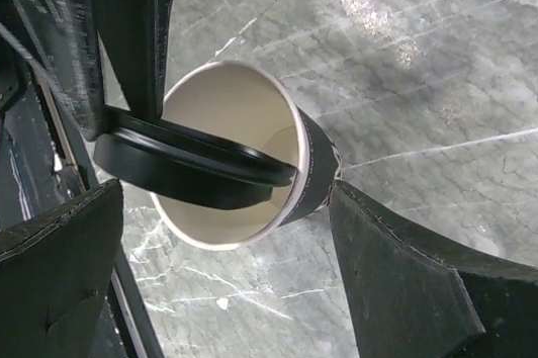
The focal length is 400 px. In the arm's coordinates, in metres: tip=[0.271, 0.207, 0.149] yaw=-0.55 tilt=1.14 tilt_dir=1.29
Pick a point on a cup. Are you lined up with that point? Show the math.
Cup: at (234, 101)
Spot straight below the gripper: (226, 189)
Gap right in the image ≈ -0.031 m (measured in the arm's xy plane; from this camera angle, the point appears right of the landing spot)
Gap up in the image ≈ 0.054 m
Image right, in the arm's axes = (cos(yaw), sin(yaw)) = (cos(-0.55), sin(-0.55)) = (0.853, -0.523)
Image up, in the arm's axes = (-sin(yaw), cos(yaw)) = (0.523, 0.853)
Move = gap right × image right + gap up × image up = -0.031 × (0.853, -0.523) + 0.054 × (0.523, 0.853) = (0.002, 0.062) m
Goal = tip + move = (0.271, 0.207) + (0.002, 0.062) = (0.273, 0.269) m
Length of the move = √(0.002² + 0.062²) = 0.062 m
Lined up (within 0.02 m)? 0.062 ≥ 0.02, so no
